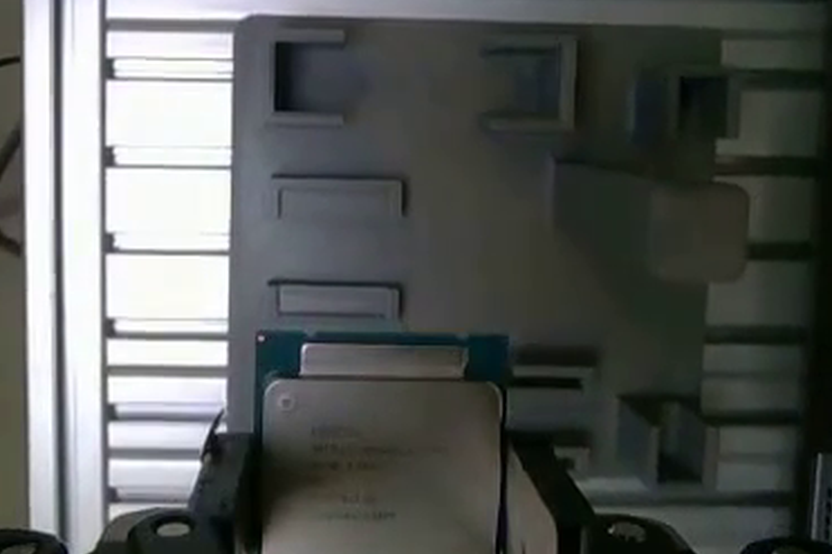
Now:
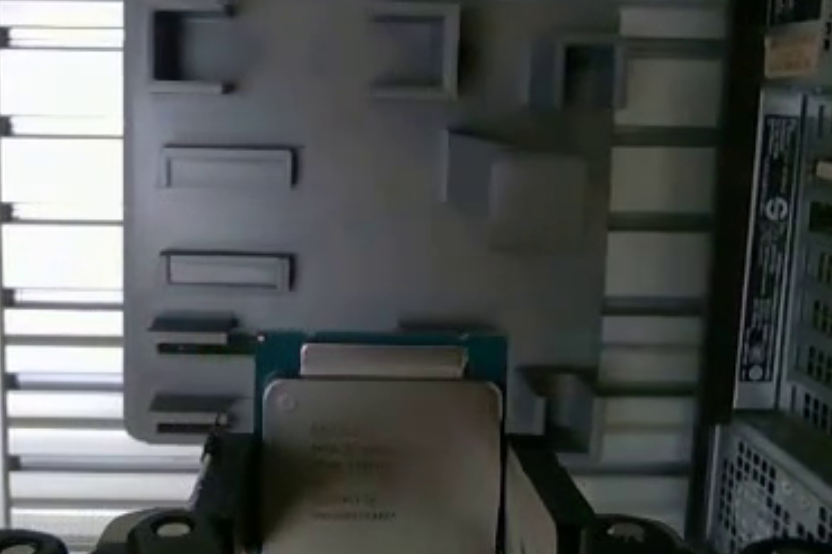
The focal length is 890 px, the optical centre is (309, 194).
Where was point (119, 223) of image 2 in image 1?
[225, 252]
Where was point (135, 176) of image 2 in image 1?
[243, 206]
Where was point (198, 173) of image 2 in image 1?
[308, 203]
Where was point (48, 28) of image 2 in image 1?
[156, 59]
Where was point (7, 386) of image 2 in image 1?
[108, 417]
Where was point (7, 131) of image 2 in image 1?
[112, 161]
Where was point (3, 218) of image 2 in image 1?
[107, 248]
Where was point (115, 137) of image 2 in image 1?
[222, 168]
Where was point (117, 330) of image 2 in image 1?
[221, 360]
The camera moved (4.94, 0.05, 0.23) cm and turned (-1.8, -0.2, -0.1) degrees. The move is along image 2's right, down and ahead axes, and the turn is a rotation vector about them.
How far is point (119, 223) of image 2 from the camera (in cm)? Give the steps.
Match in image 1: (225, 252)
Lens distortion: small
Without the rotation = (225, 252) rotated by (1.8, 0.2, 0.1) degrees = (228, 224)
Shift in x = 228 - 119 = 109 px
Pixels from centre = 228 - 309 = -81 px
Depth = (focal length * move right - pixels from centre * move ahead) / shift = (890 * 4.94 - (-81) * 0.23) / 109 = (4396.6 - (-18.63)) / 109 = 4415.23 / 109 = 40.5 cm
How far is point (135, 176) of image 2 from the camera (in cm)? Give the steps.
Match in image 1: (243, 206)
Lens distortion: small
Without the rotation = (243, 206) rotated by (1.8, 0.2, 0.1) degrees = (246, 178)
Shift in x = 246 - 135 = 111 px
Pixels from centre = 246 - 309 = -63 px
Depth = (focal length * move right - pixels from centre * move ahead) / shift = (890 * 4.94 - (-63) * 0.23) / 111 = (4396.6 - (-14.49)) / 111 = 4411.09 / 111 = 39.7 cm
